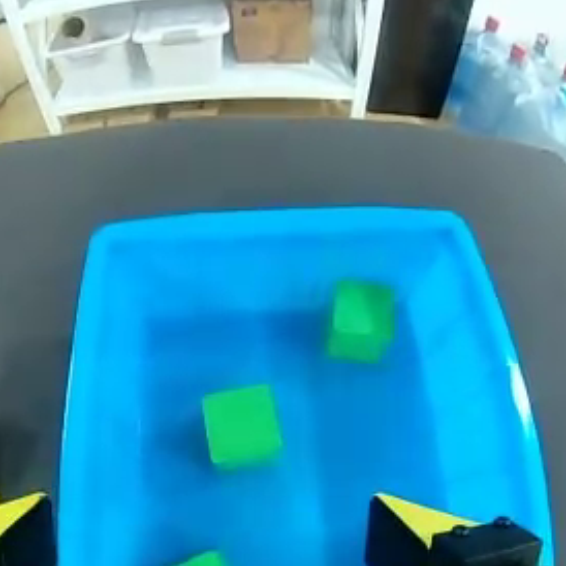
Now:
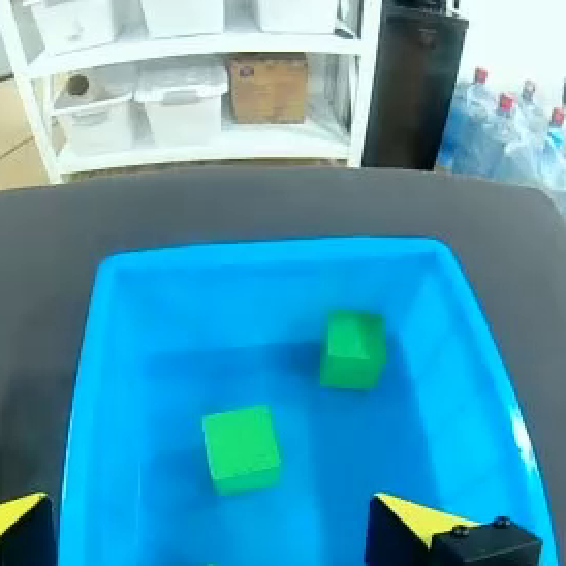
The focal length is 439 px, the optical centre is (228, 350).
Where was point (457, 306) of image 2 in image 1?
[472, 287]
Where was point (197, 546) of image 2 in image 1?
[197, 526]
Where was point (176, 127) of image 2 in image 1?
[175, 66]
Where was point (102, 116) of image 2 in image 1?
[98, 57]
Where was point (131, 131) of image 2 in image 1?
[128, 70]
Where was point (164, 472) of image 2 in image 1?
[163, 447]
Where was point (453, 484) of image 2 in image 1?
[456, 468]
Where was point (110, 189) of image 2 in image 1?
[104, 141]
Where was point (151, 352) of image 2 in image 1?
[149, 320]
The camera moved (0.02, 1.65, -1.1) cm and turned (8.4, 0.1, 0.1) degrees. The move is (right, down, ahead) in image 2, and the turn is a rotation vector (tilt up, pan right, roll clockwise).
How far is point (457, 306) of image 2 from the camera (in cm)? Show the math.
In image 1: (472, 287)
Lens distortion: too large to triangulate
Depth by eye ≈ 17.5 cm
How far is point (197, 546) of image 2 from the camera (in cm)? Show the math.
In image 1: (197, 526)
Lens distortion: too large to triangulate
Depth by eye ≈ 18.8 cm
